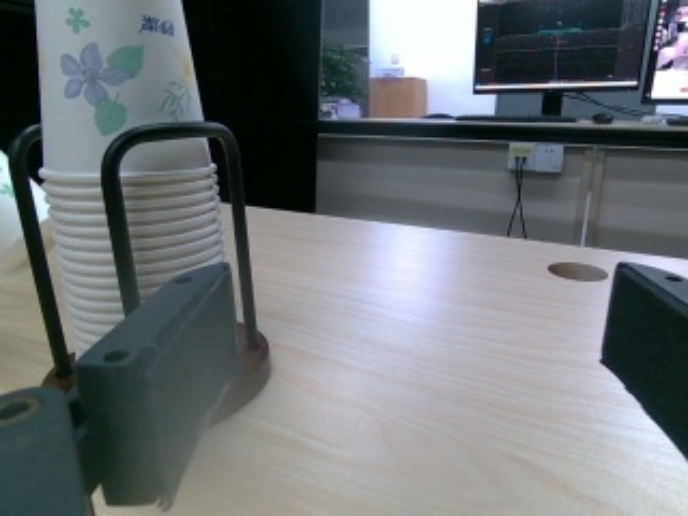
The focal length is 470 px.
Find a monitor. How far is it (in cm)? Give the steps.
Position in the image: (560, 48)
Endpoints: (476, 56), (641, 56)
Size in the image = 641 - 476 = 165 px
Real size: about 55.9 cm
Depth = focal length * real size / size in the image = 470 * 55.9 / 165 = 159.2 cm
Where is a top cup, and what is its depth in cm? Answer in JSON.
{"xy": [117, 59], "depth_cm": 17.7}
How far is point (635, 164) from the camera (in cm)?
135.1
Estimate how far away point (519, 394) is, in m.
0.230
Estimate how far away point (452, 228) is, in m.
1.652
